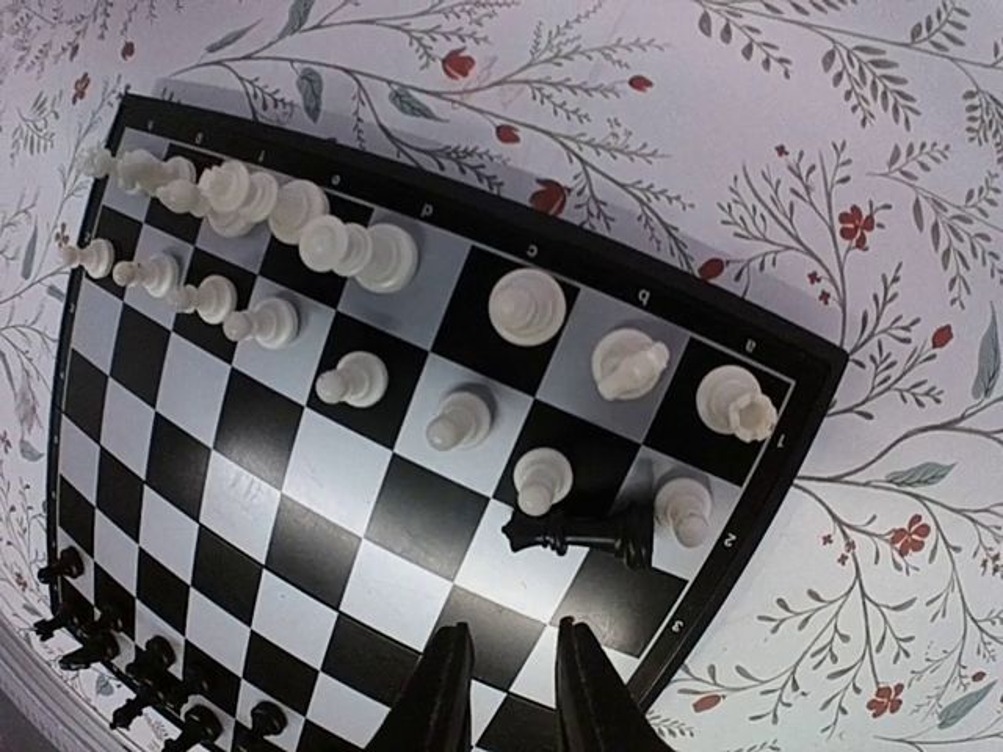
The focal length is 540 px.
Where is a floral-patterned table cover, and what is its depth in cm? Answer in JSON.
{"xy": [795, 149], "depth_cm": 13.7}
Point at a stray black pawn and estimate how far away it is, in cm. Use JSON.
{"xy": [68, 567], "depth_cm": 18.9}
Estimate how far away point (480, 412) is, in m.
0.14
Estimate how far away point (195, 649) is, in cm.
18.2
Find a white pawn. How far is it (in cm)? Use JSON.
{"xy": [361, 379], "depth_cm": 14.2}
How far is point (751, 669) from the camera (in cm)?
15.6
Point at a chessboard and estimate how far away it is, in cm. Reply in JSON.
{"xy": [270, 528], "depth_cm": 16.5}
